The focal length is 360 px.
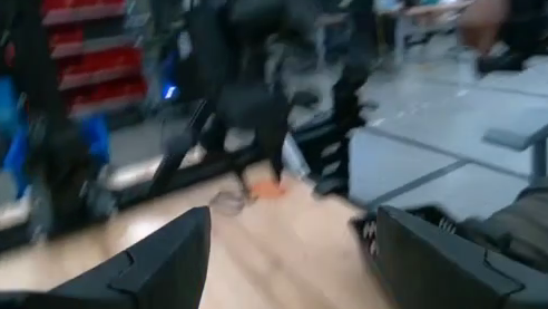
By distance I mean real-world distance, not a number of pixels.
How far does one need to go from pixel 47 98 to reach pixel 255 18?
1.107ft

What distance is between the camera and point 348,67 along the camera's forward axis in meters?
0.781

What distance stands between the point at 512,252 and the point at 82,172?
0.574 meters

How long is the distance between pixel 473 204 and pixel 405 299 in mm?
2192

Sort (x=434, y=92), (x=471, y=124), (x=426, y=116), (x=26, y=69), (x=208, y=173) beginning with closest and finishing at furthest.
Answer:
(x=26, y=69) → (x=208, y=173) → (x=471, y=124) → (x=426, y=116) → (x=434, y=92)

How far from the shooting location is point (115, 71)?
3.345 m

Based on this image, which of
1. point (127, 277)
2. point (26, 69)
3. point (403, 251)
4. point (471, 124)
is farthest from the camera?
point (471, 124)

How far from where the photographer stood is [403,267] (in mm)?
90

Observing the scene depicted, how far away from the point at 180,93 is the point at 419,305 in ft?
11.963

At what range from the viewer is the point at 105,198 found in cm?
59.0

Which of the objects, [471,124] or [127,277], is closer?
[127,277]

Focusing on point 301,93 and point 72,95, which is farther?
point 72,95

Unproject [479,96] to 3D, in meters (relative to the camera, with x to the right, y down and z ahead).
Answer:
(2.071, -0.584, 3.697)

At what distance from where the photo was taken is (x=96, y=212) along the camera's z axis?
564 millimetres

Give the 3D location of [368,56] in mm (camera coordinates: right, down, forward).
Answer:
(200, -209, 781)

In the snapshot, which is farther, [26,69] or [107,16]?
[107,16]

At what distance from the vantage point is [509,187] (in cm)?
211.1

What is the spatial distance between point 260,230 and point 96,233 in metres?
0.255

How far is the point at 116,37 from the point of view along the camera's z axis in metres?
3.265

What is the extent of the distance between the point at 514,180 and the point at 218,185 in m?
2.177

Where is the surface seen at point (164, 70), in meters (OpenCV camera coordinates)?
(-1.059, -0.803, 3.457)

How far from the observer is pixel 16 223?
1.846ft

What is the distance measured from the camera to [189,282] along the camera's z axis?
0.084 meters
